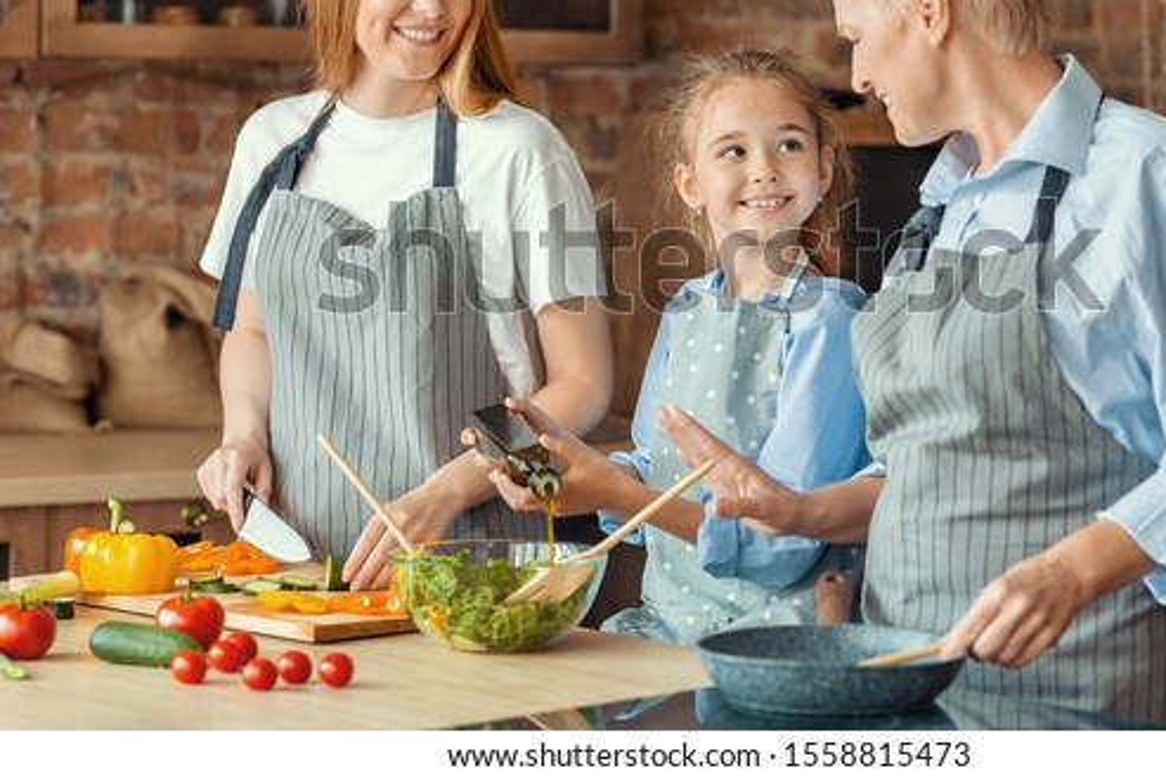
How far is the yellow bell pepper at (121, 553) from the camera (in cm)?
408.8
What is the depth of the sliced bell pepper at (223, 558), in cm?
434.0
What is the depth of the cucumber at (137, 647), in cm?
353.4
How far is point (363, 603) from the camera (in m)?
3.884
